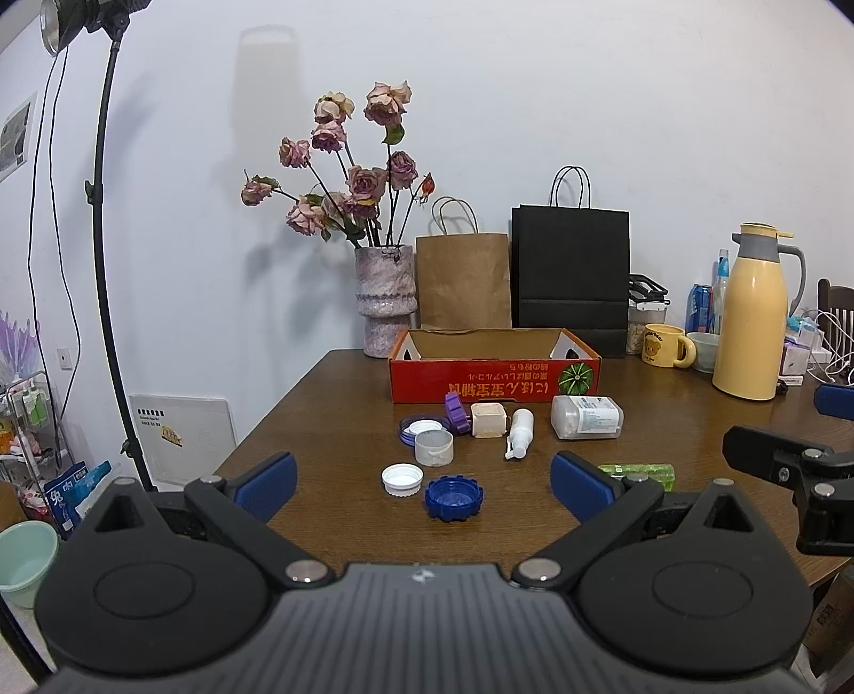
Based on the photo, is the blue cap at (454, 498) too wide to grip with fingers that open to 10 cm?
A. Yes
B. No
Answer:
B. No
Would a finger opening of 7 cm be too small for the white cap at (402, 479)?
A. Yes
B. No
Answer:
B. No
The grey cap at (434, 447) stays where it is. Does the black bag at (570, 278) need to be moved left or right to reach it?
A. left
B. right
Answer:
A. left
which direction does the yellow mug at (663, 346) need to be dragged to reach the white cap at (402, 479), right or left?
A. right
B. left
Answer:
B. left
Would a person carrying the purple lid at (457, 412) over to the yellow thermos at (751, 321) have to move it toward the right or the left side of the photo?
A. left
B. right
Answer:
B. right
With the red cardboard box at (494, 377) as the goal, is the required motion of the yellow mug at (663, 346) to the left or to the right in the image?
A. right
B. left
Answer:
B. left
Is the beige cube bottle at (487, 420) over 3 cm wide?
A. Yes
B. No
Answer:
A. Yes
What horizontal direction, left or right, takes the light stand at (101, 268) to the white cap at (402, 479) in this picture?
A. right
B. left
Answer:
A. right
